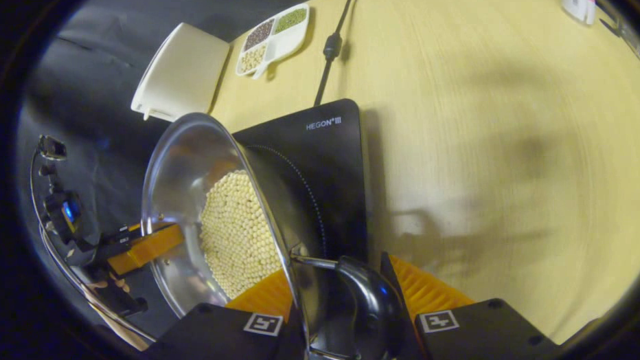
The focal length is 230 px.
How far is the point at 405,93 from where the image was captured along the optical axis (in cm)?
19.8

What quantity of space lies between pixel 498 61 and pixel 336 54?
18.8 centimetres

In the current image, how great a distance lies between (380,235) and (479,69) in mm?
220

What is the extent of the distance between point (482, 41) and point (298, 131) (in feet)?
0.777

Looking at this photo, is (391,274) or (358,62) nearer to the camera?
(391,274)

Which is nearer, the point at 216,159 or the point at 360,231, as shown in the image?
the point at 360,231

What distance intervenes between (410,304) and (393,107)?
198 mm

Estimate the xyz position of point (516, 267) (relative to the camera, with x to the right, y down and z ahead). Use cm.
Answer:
(16.9, 9.4, 12.1)

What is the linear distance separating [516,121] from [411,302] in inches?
7.53

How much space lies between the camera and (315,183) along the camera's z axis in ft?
0.613

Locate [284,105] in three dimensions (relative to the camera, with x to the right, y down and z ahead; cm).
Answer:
(-5.1, -11.6, 28.8)

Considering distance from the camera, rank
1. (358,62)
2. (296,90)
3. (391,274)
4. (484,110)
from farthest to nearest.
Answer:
(296,90), (358,62), (484,110), (391,274)

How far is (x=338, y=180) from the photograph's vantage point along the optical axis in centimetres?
17.7

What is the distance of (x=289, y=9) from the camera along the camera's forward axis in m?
0.303

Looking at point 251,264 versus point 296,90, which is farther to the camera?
point 296,90

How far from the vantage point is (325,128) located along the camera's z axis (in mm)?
187

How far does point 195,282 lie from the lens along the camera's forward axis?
0.862ft

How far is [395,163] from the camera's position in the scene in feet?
0.661

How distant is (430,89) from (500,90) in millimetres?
75

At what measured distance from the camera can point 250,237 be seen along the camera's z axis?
0.228 m

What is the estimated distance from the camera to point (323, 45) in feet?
0.863

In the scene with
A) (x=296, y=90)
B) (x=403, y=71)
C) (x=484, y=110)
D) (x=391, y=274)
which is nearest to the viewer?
(x=391, y=274)

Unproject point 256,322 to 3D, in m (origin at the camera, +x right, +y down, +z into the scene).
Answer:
(-0.027, 0.065, 0.068)
